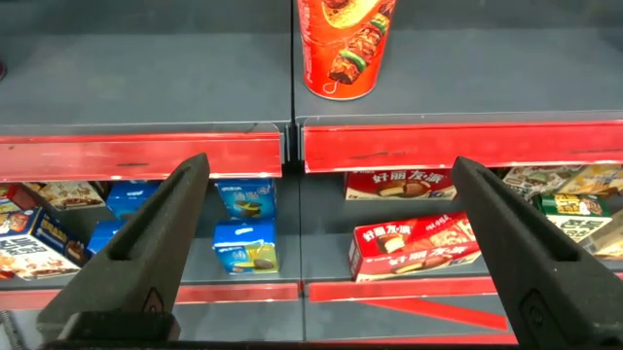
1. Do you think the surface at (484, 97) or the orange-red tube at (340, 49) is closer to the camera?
The orange-red tube at (340, 49).
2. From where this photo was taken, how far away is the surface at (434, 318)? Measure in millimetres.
About 831 mm.
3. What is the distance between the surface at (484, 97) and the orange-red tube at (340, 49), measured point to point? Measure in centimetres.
About 14.6 cm.
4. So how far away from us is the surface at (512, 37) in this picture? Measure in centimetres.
About 34.4 cm.
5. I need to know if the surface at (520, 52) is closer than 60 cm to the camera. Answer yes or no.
Yes.
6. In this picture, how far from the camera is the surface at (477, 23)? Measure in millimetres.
About 359 mm.
